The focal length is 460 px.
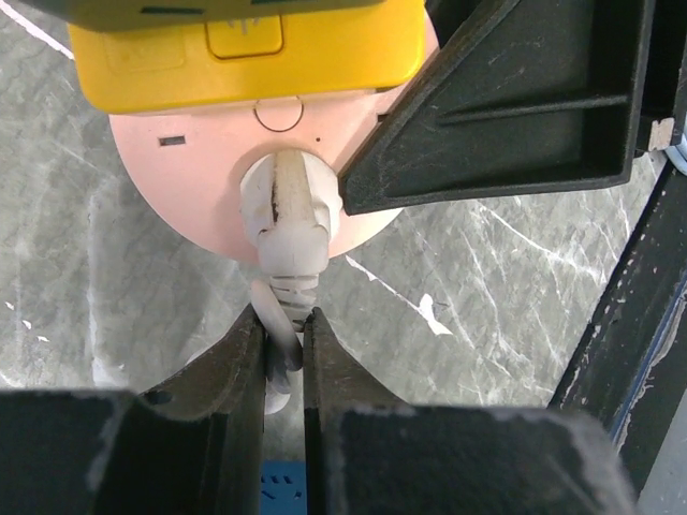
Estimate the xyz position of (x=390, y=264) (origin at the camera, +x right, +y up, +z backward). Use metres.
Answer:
(0.026, -0.004, -0.269)

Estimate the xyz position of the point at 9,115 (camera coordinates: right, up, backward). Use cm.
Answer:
(-14.0, 6.0, -18.3)

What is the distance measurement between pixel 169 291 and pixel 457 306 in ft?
0.56

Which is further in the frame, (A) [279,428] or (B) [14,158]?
(A) [279,428]

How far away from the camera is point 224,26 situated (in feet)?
0.31

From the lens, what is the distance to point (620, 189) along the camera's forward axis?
353 mm

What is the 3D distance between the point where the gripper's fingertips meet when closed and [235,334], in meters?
0.04

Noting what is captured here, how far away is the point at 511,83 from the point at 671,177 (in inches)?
12.65

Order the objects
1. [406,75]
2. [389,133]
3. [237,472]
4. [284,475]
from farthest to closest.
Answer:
[284,475] > [389,133] > [406,75] > [237,472]

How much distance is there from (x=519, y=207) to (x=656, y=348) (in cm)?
17.6

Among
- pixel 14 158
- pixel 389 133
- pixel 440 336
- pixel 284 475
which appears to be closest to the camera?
pixel 389 133

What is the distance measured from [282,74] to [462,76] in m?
0.05

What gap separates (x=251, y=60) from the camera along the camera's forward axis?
10.0 cm

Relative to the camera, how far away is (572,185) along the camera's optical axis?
0.14 metres

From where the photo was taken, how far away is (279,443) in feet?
0.80

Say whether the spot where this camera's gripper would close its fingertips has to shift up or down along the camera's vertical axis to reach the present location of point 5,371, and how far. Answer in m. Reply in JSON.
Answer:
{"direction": "down", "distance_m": 0.031}

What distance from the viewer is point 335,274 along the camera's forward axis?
0.834ft

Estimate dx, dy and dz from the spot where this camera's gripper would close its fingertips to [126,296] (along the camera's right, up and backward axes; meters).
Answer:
(-0.083, 0.000, -0.059)

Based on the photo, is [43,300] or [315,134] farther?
[43,300]

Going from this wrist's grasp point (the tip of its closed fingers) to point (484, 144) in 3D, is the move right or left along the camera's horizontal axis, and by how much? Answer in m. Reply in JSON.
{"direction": "right", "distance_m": 0.058}

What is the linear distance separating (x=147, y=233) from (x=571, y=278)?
0.28 metres

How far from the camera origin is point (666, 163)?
381 millimetres

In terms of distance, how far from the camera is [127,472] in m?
0.04

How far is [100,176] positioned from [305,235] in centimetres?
13.0

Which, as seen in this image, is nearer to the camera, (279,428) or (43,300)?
(43,300)

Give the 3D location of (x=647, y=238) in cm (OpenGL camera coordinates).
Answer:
(23.1, 1.4, -36.9)

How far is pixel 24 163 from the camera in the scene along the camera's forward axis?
0.611 feet
